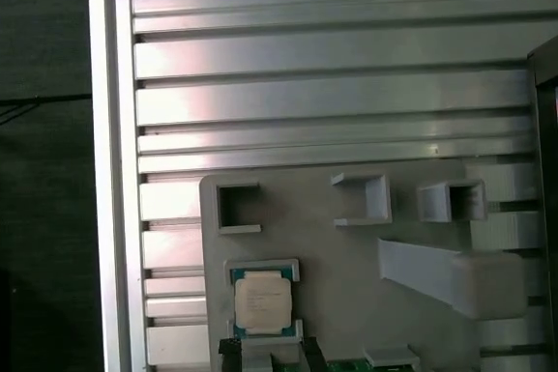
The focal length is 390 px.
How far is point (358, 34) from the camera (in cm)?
32.2
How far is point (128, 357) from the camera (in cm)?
32.0
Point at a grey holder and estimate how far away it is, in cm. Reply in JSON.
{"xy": [447, 201], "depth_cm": 27.2}
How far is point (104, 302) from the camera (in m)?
0.319
